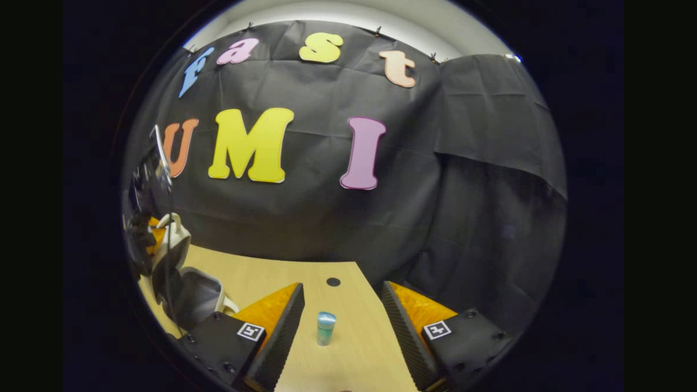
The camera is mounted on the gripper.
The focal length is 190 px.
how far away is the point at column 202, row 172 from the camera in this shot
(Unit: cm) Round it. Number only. 60
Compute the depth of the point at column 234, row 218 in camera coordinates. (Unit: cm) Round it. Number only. 67
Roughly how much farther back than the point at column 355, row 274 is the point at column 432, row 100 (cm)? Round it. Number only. 12
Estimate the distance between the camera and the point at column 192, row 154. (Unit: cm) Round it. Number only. 57
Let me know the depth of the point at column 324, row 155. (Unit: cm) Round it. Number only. 72
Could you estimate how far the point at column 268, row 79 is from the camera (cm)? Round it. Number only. 61
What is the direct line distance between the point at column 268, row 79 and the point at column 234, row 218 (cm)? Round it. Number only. 68
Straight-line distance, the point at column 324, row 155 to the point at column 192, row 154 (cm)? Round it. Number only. 55
